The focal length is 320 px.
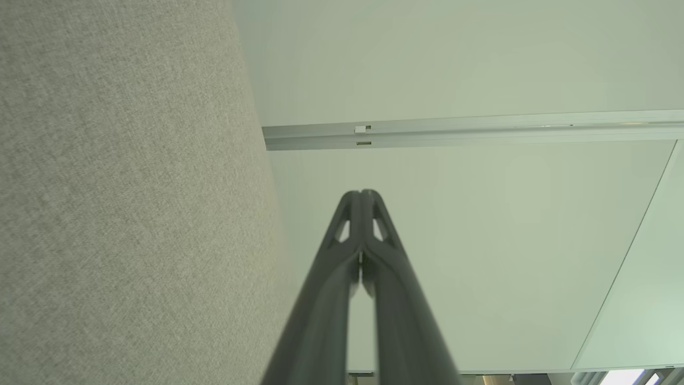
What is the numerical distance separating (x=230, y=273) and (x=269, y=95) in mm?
492

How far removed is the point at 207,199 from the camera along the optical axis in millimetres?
262

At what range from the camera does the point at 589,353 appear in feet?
3.76

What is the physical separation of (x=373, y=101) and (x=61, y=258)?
62.7 cm

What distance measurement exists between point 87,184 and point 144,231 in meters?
0.05

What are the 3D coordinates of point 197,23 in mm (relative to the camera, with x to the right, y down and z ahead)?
(-116, -135, 253)

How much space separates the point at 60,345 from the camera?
0.14 metres

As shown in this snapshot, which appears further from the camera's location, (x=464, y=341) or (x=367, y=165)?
(x=464, y=341)

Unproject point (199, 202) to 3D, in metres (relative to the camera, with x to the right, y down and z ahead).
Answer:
(-0.109, 0.008, 0.250)

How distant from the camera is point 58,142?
14.0 centimetres

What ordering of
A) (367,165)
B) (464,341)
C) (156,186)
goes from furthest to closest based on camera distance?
(464,341)
(367,165)
(156,186)

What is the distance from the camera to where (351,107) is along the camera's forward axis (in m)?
0.70

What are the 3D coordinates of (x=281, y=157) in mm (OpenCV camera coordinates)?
(-145, -84, 773)

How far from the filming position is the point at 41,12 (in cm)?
13.0

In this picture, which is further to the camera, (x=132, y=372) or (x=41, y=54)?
(x=132, y=372)

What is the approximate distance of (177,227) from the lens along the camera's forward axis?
0.729 feet

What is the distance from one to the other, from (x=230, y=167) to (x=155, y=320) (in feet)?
0.48

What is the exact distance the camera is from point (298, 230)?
0.88 meters

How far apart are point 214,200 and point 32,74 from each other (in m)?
0.16

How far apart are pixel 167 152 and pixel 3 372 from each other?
0.14m

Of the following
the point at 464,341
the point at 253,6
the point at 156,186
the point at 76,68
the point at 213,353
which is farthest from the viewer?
the point at 464,341

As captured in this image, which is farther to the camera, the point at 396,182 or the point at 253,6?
the point at 396,182

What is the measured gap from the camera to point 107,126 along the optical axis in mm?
165
